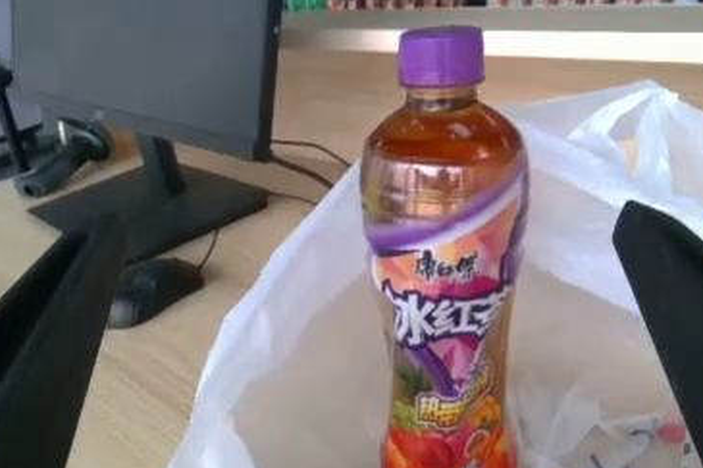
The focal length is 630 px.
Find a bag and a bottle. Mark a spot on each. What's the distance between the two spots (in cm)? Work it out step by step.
Bag: pixel (590, 424), depth ~ 33.1 cm
Bottle: pixel (443, 162), depth ~ 21.3 cm
Gap across the image ~ 15.6 cm
Depth gap = 33.1 - 21.3 = 11.8 cm
Straight-line distance = sqrt(gap across the image**2 + depth gap**2) = sqrt(15.6**2 + 11.8**2) = 19.6 cm
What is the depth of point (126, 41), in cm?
58.4
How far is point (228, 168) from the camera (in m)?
0.765
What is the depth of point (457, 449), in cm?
26.5
